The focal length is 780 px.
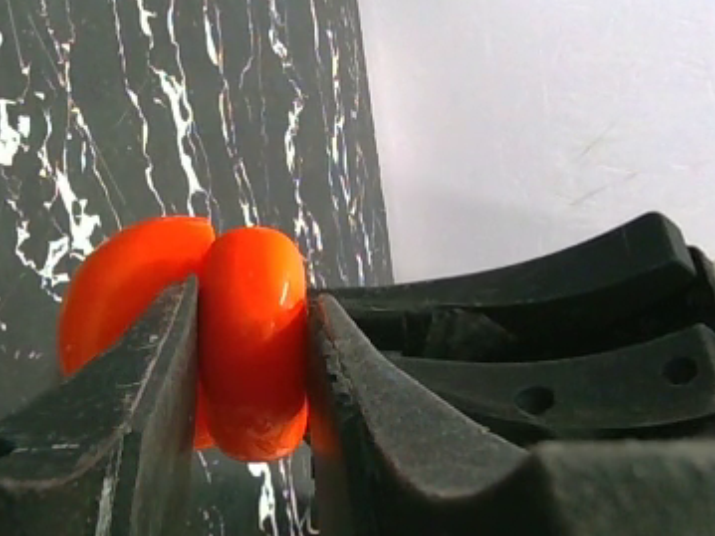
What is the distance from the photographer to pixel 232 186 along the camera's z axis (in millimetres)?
426

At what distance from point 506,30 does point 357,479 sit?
72.2cm

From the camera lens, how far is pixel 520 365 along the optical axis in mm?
204

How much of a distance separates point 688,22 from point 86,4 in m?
0.583

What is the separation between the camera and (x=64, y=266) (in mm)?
279

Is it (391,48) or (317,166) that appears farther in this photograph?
(391,48)

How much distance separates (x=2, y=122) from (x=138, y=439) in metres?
0.204

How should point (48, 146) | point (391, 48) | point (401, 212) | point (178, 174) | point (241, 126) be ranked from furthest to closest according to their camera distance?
1. point (401, 212)
2. point (391, 48)
3. point (241, 126)
4. point (178, 174)
5. point (48, 146)

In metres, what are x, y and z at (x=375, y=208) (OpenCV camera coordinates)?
(0.015, -0.057, 0.744)

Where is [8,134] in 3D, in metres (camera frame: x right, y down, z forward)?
(-0.118, -0.045, 0.250)

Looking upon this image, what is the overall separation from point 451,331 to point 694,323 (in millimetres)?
61

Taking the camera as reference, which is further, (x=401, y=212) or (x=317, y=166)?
(x=401, y=212)

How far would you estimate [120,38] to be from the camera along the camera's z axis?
1.049 feet

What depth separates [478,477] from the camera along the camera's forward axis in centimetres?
4.1

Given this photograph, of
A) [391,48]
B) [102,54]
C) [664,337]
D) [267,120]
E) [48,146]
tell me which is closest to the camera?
[664,337]

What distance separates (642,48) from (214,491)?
55.8 centimetres

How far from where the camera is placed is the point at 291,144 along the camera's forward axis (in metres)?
0.527

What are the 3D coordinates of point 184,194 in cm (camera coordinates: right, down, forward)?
(-8.4, -3.6, 37.2)

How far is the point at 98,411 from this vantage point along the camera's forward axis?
0.281ft

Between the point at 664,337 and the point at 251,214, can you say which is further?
the point at 251,214

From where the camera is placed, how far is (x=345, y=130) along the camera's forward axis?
0.655m

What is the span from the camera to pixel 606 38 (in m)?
0.726

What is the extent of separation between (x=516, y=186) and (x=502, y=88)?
0.319 ft
